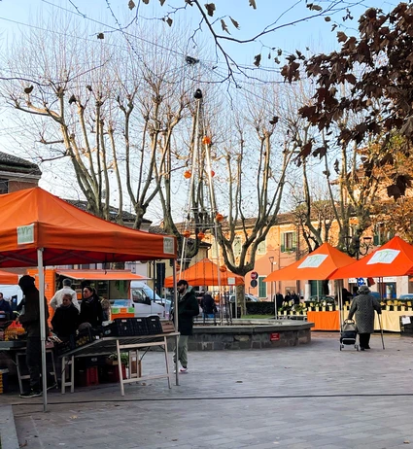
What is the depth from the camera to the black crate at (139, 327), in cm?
1097.7
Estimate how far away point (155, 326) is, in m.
11.191
